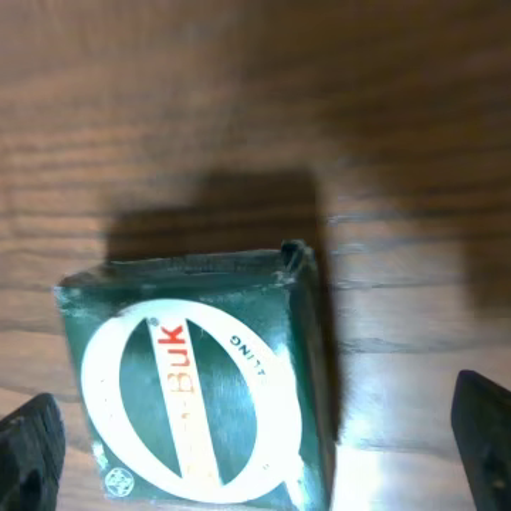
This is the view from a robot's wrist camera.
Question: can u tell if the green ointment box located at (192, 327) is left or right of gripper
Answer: Easy: left.

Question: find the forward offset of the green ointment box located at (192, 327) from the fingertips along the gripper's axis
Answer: Still 0.015 metres.

